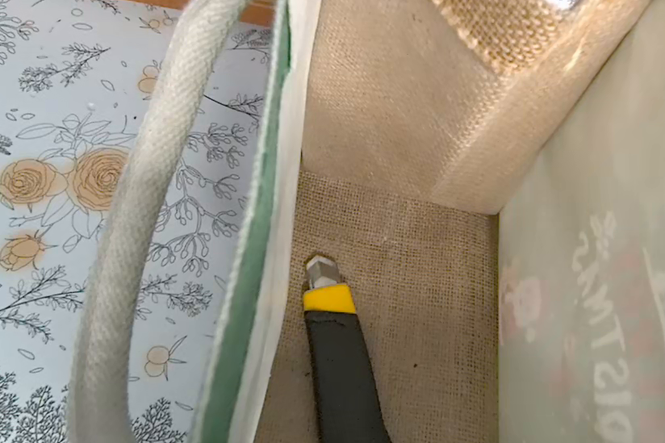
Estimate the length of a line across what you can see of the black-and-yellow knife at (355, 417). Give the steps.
Real size: about 3.3 cm
Edges: (318, 428), (380, 410)
Size in the image = sqrt((380 - 318)^2 + (428 - 410)^2) = 65 px
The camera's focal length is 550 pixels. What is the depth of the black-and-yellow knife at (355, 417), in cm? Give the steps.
Depth = focal length * real size / size in the image = 550 * 3.3 / 65 = 27.9 cm
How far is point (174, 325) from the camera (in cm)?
30.3
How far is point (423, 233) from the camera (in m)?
0.358
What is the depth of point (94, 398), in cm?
9.3
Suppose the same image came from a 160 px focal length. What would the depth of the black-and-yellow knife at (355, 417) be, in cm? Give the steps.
Depth = focal length * real size / size in the image = 160 * 3.3 / 65 = 8.1 cm
